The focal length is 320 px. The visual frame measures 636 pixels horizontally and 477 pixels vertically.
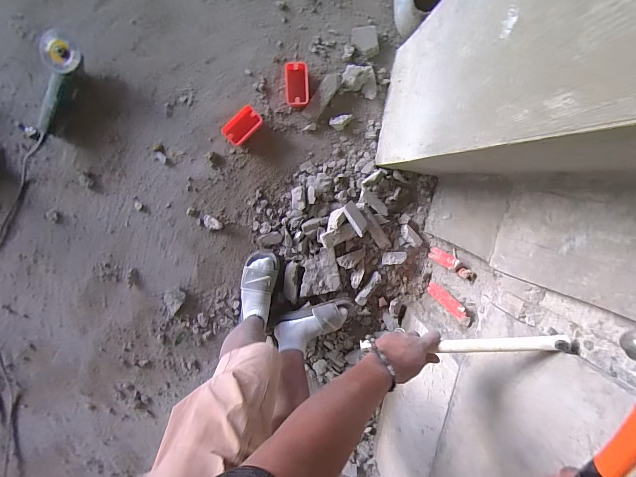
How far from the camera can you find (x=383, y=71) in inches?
36.79

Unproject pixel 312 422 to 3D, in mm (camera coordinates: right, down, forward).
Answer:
(-5, 171, 302)

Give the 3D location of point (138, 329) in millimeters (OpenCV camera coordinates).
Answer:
(-562, 286, 1018)

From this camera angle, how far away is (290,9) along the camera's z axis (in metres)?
0.896

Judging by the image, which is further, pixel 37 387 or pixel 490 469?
pixel 37 387

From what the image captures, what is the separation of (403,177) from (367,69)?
12.40 inches

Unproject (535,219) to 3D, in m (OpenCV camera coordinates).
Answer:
(0.388, -0.033, 0.579)

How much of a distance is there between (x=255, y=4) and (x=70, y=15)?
1.589 feet

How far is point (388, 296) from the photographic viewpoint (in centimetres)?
105.2

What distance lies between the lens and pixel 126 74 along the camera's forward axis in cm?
90.0

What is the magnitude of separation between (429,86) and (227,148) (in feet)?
1.898

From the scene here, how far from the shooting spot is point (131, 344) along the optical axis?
1.025 metres

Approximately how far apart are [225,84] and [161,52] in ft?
0.625

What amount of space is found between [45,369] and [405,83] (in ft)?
4.366

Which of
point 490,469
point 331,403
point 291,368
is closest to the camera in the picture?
point 331,403

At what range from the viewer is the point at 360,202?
3.147 ft

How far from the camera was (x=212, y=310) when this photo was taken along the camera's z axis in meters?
1.029

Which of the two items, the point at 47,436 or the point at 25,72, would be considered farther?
the point at 47,436

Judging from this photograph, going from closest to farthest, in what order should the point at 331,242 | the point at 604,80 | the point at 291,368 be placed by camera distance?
the point at 604,80, the point at 291,368, the point at 331,242

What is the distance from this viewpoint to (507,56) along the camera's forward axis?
1.334ft

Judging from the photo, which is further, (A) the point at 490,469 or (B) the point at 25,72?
(B) the point at 25,72

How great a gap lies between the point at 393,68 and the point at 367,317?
0.761 metres

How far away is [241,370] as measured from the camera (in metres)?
0.529
